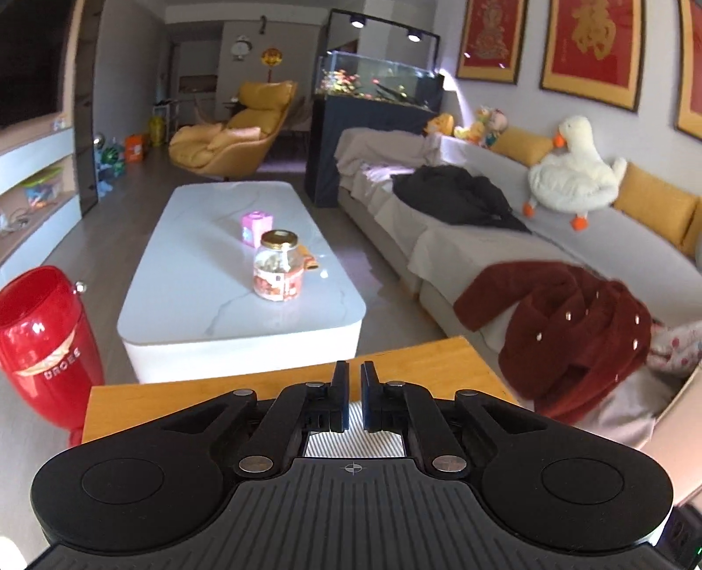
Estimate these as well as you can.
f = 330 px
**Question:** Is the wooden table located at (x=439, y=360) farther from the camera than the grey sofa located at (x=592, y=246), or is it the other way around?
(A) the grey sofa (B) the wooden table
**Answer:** A

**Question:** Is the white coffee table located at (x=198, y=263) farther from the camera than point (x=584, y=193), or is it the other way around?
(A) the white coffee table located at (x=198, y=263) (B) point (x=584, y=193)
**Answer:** B

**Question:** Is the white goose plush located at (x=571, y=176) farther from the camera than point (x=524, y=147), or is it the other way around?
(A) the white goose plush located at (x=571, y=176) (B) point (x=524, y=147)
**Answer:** B

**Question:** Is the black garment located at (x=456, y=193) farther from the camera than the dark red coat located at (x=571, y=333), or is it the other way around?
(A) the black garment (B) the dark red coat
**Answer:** A

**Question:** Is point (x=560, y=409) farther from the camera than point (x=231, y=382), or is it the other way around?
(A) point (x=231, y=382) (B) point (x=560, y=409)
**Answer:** B

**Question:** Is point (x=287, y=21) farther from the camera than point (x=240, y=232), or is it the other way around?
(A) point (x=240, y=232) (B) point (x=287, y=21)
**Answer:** B

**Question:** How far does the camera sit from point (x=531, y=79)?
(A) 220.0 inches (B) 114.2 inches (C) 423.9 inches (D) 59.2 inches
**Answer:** D

